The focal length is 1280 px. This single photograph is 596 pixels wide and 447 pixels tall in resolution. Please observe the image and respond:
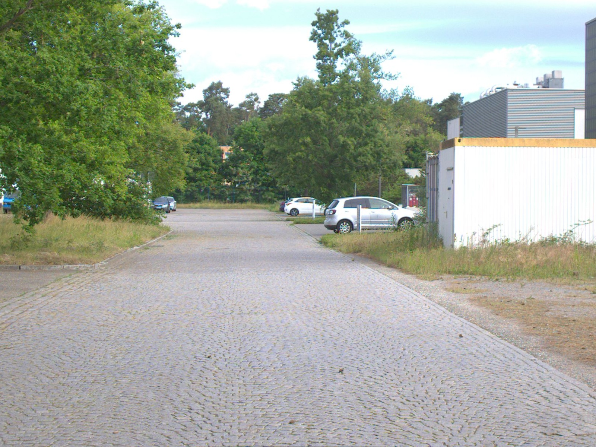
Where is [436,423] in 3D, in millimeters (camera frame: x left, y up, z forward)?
(-948, -1356, 8722)

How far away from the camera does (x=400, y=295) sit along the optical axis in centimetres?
1964

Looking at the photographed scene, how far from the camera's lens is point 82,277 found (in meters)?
24.7

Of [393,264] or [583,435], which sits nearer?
[583,435]

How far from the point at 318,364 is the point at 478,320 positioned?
4.70m

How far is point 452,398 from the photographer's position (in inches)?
385

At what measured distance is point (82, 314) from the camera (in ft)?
54.5

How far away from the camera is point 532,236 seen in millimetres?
28312

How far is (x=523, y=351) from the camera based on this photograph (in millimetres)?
12736

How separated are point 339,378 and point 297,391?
83 cm

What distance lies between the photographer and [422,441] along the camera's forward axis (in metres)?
8.03

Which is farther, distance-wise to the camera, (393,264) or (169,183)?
(169,183)

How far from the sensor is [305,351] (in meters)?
12.6

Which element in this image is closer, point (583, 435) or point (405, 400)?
point (583, 435)

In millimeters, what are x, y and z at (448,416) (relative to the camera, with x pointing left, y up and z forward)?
(-1055, -1344, 8961)

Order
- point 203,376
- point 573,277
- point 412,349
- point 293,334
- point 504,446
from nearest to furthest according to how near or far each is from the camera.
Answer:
point 504,446 < point 203,376 < point 412,349 < point 293,334 < point 573,277

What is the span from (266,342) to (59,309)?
16.9 ft

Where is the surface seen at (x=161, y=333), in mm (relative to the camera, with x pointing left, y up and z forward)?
(1523, -1217, 14225)

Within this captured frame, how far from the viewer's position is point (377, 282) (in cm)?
2265

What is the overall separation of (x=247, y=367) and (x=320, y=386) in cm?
119

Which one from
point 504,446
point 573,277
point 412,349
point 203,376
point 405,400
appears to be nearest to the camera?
point 504,446

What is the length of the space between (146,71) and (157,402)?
19937mm

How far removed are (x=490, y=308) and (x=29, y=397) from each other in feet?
30.5
